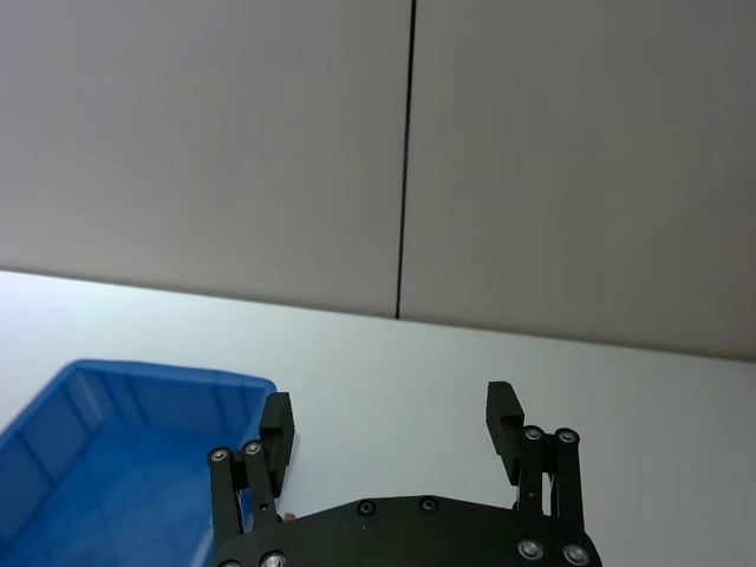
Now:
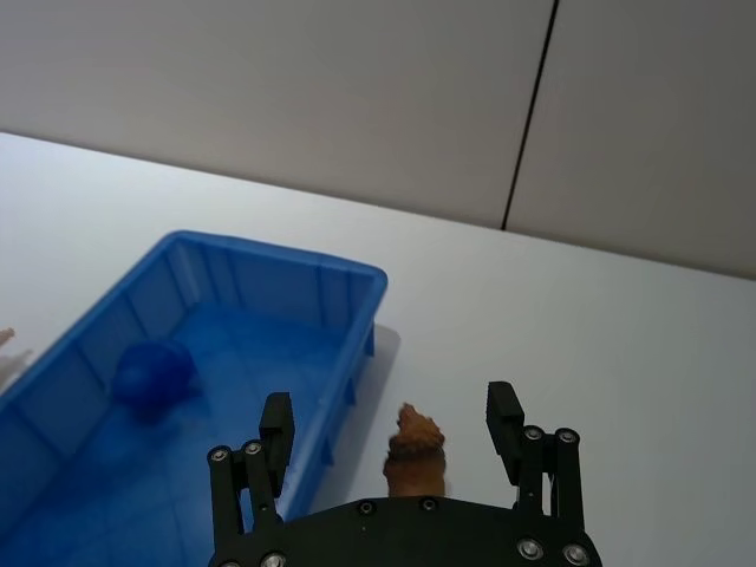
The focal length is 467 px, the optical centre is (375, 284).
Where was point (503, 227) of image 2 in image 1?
[397, 315]
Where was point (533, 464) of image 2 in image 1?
on the gripper
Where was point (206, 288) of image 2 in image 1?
[109, 410]
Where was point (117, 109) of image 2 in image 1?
[20, 231]
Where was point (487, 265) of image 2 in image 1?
[381, 354]
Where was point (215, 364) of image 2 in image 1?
[118, 488]
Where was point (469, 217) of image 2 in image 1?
[365, 309]
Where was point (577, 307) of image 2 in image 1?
[460, 387]
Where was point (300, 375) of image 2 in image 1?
[203, 488]
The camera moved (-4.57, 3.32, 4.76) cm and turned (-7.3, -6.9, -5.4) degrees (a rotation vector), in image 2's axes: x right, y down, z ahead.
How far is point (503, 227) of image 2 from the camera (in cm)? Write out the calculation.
In image 1: (397, 315)
Lens distortion: small
Corrected for the turn = (397, 315) rotated by (7.3, 6.9, 5.4) degrees = (454, 260)
Shift in x = 454 - 503 = -49 px
Pixels from centre = 454 - 375 = 79 px
Depth = (focal length × move right - pixels from centre × move ahead) / shift = (467 × (-4.57) - 79 × 4.76) / (-49) = (-2134.19 - 376.04) / (-49) = -2510.23 / (-49) = 51.2 cm
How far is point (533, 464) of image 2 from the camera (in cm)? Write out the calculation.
In image 1: it moves with the camera, so can't triangulate
Depth by eye ≈ 14.2 cm
